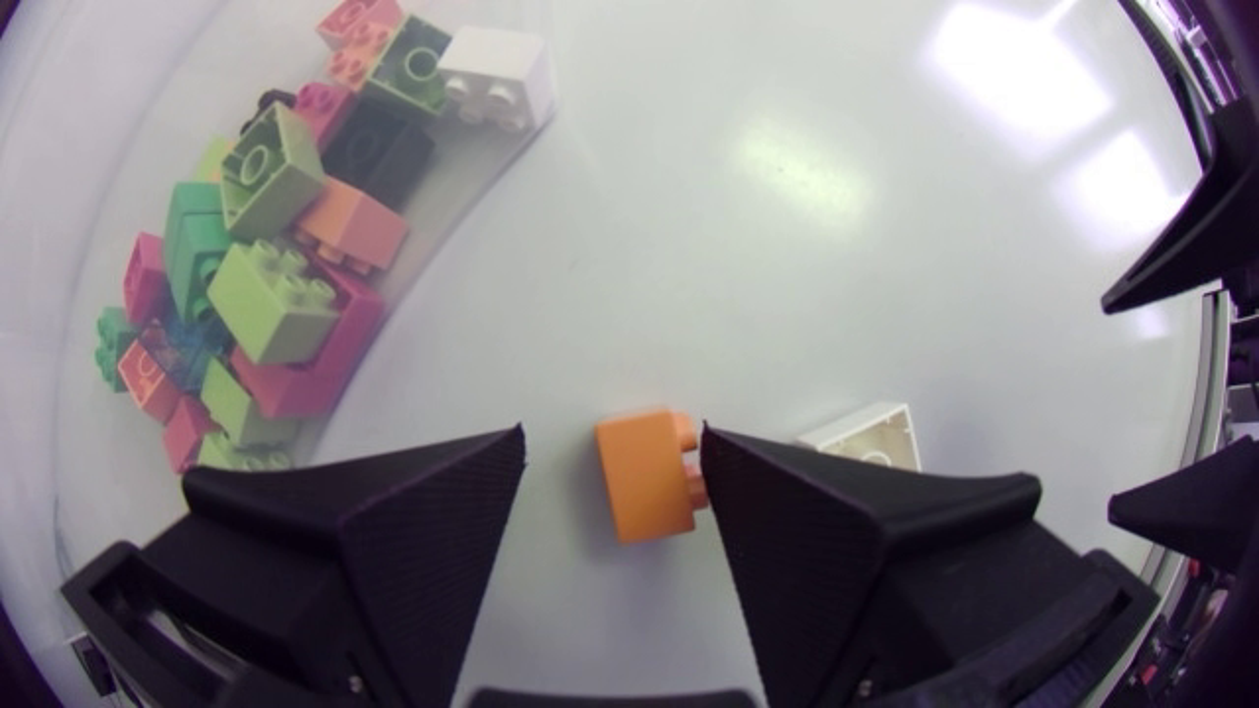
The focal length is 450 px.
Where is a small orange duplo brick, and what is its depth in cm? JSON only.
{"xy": [644, 439], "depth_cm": 11.8}
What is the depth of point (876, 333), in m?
0.131
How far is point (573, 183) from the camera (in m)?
0.146
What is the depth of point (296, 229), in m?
0.112
